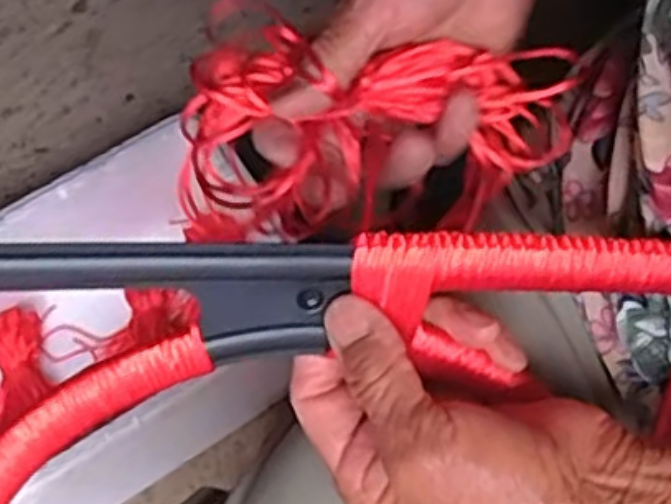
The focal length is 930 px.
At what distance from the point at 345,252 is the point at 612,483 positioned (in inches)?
4.51

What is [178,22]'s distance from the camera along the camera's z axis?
1.016 meters

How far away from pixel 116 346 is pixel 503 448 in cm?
61.2

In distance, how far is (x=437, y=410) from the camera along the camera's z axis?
287 mm

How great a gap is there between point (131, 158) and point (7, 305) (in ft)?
0.613

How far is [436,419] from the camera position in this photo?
0.285 m

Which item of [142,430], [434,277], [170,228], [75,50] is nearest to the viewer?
[434,277]

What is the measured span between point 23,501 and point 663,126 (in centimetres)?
54.0

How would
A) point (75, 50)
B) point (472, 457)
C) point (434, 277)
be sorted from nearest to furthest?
point (472, 457) < point (434, 277) < point (75, 50)

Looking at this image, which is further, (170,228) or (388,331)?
(170,228)

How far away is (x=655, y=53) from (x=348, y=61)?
4.95 inches

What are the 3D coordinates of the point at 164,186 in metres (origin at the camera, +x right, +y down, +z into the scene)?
(-0.149, -0.056, 0.826)

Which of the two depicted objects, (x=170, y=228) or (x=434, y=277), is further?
(x=170, y=228)

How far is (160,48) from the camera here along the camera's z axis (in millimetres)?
1003

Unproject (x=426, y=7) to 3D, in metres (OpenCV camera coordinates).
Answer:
(0.036, -0.096, 0.368)

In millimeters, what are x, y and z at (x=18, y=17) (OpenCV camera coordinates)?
(-339, -252, 1043)

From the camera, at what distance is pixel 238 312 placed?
314mm

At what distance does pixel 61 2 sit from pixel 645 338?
85.4 cm

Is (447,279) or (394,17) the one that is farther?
(394,17)

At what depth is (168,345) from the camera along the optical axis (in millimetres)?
315

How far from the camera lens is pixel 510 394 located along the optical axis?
1.116 feet

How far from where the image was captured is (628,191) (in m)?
0.364

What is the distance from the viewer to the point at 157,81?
0.985 m
